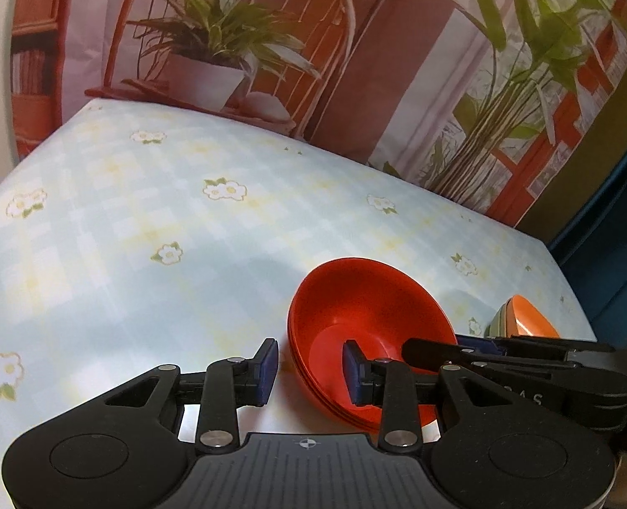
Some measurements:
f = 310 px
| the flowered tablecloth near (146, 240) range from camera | 223 mm |
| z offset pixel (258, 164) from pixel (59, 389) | 227 mm |
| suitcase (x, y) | no suitcase visible |
